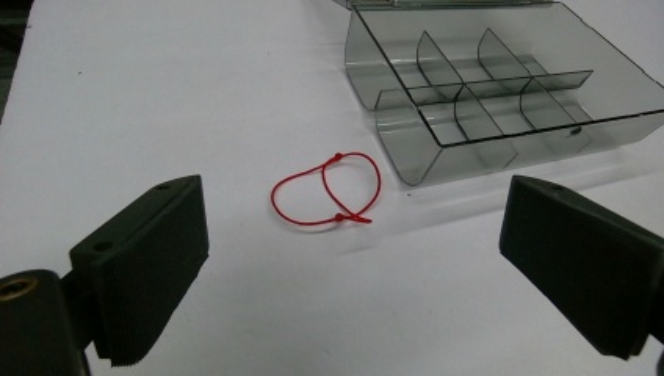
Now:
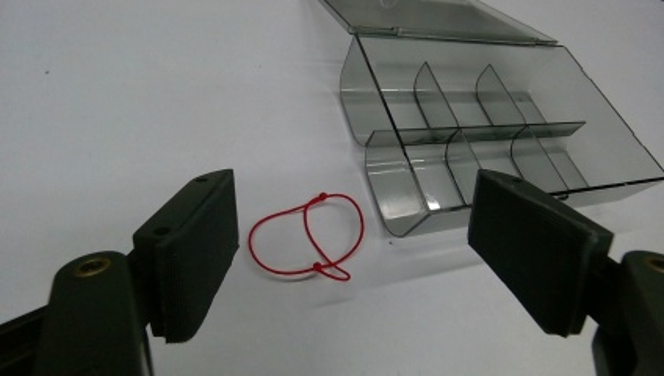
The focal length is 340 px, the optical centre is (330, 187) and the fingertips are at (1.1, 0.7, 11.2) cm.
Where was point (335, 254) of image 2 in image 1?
[355, 206]
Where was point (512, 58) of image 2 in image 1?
[510, 20]
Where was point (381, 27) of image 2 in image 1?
[377, 1]
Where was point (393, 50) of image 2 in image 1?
[392, 22]
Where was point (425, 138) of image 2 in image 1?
[431, 97]
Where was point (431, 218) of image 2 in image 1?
[442, 155]
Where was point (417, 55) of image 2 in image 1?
[415, 28]
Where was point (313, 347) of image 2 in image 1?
[343, 290]
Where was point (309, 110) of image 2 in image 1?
[318, 86]
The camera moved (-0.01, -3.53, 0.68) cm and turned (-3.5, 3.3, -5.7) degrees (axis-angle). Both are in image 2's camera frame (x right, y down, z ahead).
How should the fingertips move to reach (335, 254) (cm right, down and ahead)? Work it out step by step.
Same point in image 1: (355, 206)
Lens distortion: small
Corrected for the turn = (355, 206) rotated by (3.5, -3.3, 5.7) degrees = (334, 187)
Disparity in y = 187 - 254 = -67 px
Pixels from centre = 187 - 187 = 0 px
Depth = (focal length * move down - pixels from centre * move ahead) / disparity = (340 * (-3.53) - 0 * 0.68) / (-67) = (-1200.2 - 0) / (-67) = -1200.2 / (-67) = 17.9 cm
Right of the camera = (x - centre x) * depth / focal length = (335 - 330) * 17.9 / 340 = 0.3 cm
Down from the camera = (y - centre y) * depth / focal length = (254 - 187) * 17.9 / 340 = 3.5 cm
Offset = (right, down, depth) - fingertips = (0.3, 3.5, 17.9) - (1.1, 0.7, 11.2) = (-0.8, 2.8, 6.7) cm
Would closing now pinch that exact spot? no
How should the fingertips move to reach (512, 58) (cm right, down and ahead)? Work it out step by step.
Same point in image 1: (510, 20)
Lens distortion: small
Corrected for the turn = (510, 20) rotated by (3.5, -3.3, 5.7) degrees = (507, 17)
Disparity in y = 17 - 58 = -41 px
Pixels from centre = 17 - 187 = -170 px
Depth = (focal length * move down - pixels from centre * move ahead) / disparity = (340 * (-3.53) - (-170) * 0.68) / (-41) = (-1200.2 - (-115.6)) / (-41) = -1084.6 / (-41) = 26.5 cm
Right of the camera ≈ 14.4 cm
Down from the camera ≈ -10.2 cm
Offset = (right, down, depth) - fingertips = (14.4, -10.2, 26.5) - (1.1, 0.7, 11.2) = (13.3, -10.9, 15.3) cm
Would closing now pinch that exact spot? no
